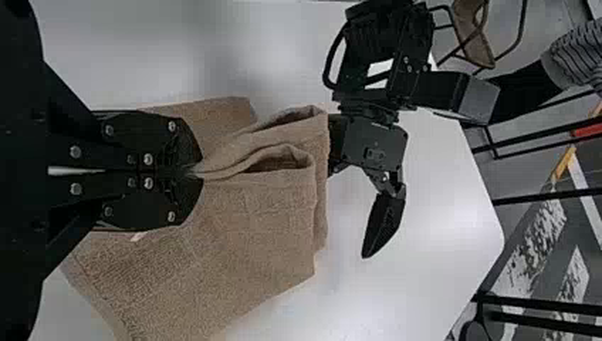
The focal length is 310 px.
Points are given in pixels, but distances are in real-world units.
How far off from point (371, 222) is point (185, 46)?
29.9cm

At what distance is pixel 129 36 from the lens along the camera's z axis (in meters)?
0.315

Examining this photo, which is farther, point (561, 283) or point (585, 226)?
point (585, 226)

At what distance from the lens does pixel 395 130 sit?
31.4 centimetres

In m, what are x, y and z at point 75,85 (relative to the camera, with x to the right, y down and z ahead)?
(-0.209, -0.076, 0.278)

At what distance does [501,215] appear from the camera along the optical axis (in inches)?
100.48

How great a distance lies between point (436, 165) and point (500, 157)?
2582 mm

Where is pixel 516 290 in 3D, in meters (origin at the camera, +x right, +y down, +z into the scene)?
(1.658, 0.956, 2.405)

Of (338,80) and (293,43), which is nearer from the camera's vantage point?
(338,80)

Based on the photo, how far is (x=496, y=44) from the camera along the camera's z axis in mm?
3255

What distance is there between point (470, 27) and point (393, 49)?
2.100 metres

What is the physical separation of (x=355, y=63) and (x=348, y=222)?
0.213m

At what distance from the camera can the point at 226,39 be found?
1.259ft

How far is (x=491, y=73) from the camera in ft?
9.324

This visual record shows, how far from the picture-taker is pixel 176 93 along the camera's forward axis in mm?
331

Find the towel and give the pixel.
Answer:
[227,240]

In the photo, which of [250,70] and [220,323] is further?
[250,70]

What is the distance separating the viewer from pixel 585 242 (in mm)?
3648
